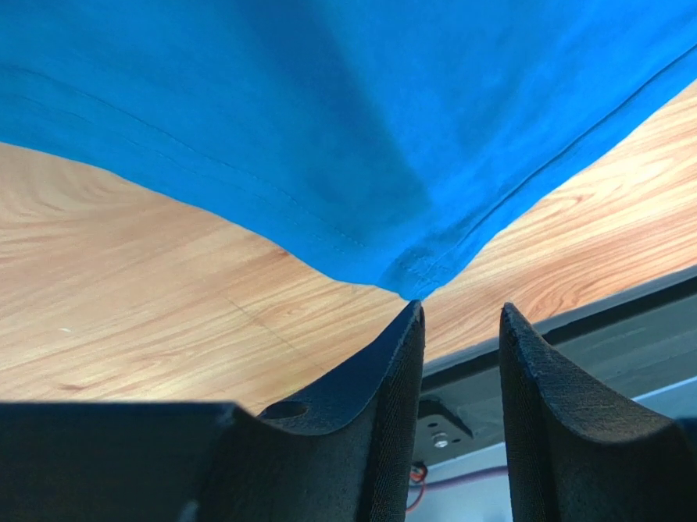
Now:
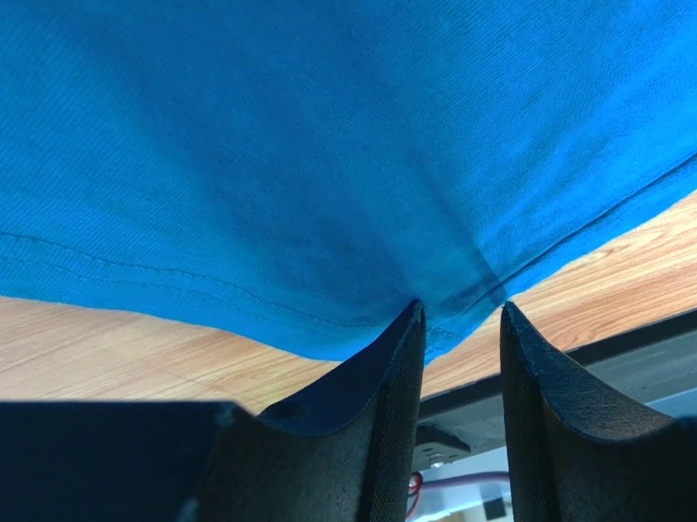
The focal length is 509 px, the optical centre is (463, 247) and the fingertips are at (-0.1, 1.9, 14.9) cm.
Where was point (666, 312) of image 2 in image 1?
[638, 278]
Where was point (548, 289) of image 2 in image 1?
[531, 236]
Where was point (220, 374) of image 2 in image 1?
[265, 304]
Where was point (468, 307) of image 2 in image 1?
[462, 239]
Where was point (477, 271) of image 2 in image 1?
[469, 202]
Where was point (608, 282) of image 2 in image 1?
[582, 233]
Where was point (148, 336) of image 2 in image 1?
[220, 251]
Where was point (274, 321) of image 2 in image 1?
[312, 233]
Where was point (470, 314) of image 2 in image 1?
[463, 246]
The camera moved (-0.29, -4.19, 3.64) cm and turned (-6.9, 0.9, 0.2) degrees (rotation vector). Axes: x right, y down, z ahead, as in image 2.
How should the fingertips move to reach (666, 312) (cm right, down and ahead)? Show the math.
In image 1: (638, 278)
Lens distortion: small
Corrected for the turn = (638, 278) rotated by (6.9, -0.9, -0.2) degrees = (629, 216)
Disparity in y = 216 - 312 = -96 px
Pixels from centre = 216 - 247 = -31 px
Depth = (focal length × move down - pixels from centre × move ahead) / disparity = (509 × (-4.19) - (-31) × 3.64) / (-96) = (-2132.71 - (-112.84)) / (-96) = -2019.87 / (-96) = 21.0 cm
Right of the camera = (x - centre x) × depth / focal length = (666 - 463) × 21.0 / 509 = 8.4 cm
Down from the camera = (y - centre y) × depth / focal length = (312 - 247) × 21.0 / 509 = 2.7 cm
From the fingertips = (right, down, depth) - fingertips = (8.4, 2.7, 21.0) - (-0.1, 1.9, 14.9) = (8.5, 0.8, 6.1) cm
If I closed now, would that point be between the fingertips? no
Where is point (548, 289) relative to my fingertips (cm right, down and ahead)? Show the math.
In image 1: (531, 236)
Lens distortion: small
Corrected for the turn = (531, 236) rotated by (6.9, -0.9, -0.2) degrees = (523, 174)
Disparity in y = 174 - 289 = -115 px
Pixels from centre = 174 - 247 = -73 px
Depth = (focal length × move down - pixels from centre × move ahead) / disparity = (509 × (-4.19) - (-73) × 3.64) / (-115) = (-2132.71 - (-265.72)) / (-115) = -1866.99 / (-115) = 16.2 cm
Right of the camera = (x - centre x) × depth / focal length = (548 - 463) × 16.2 / 509 = 2.7 cm
Down from the camera = (y - centre y) × depth / focal length = (289 - 247) × 16.2 / 509 = 1.3 cm
From the fingertips = (right, down, depth) - fingertips = (2.7, 1.3, 16.2) - (-0.1, 1.9, 14.9) = (2.8, -0.6, 1.3) cm
If I closed now, would that point be between the fingertips? maybe
